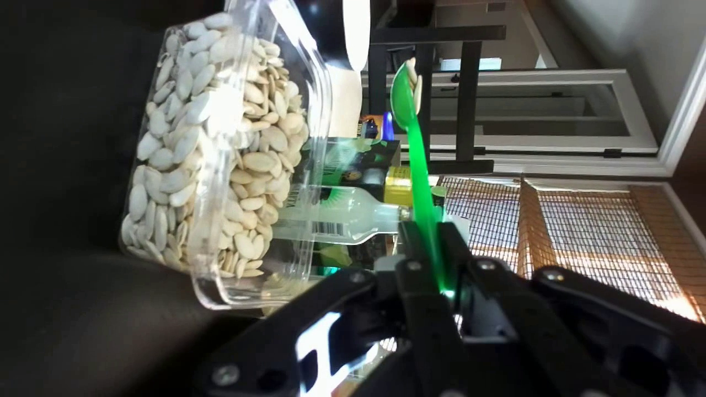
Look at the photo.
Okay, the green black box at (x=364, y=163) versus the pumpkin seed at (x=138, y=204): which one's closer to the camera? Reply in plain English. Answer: the pumpkin seed
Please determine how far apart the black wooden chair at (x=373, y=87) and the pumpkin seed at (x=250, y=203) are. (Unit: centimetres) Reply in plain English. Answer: My estimate is 91.2 cm.
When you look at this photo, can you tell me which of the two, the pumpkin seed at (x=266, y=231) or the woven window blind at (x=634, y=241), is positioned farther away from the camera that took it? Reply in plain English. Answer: The woven window blind, it's more distant.
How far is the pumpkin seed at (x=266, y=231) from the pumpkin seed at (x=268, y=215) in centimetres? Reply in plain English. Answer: I'd say 1.2 cm.
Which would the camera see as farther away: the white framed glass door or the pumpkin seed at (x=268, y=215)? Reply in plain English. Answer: I think the white framed glass door.
